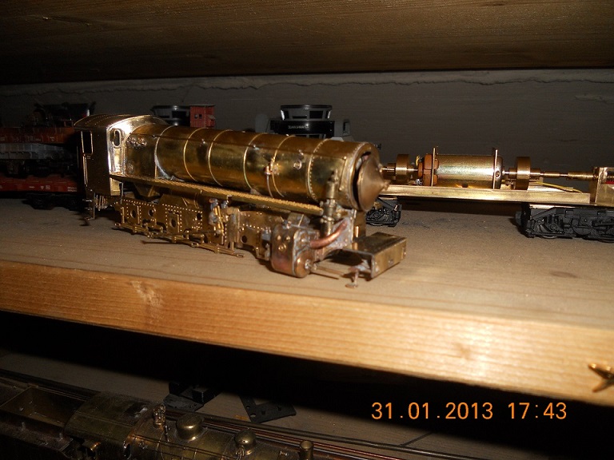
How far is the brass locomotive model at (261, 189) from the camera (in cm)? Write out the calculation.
Edge pixels: (87, 201), (407, 240)
Actual size ≈ 12.8 cm
Size in the image = sqrt((407 - 87)^2 + (240 - 201)^2) = 322 px
Focal length ≈ 480 px
Distance = focal length * actual size / size in the image = 480 * 12.8 / 322 = 19.1 cm
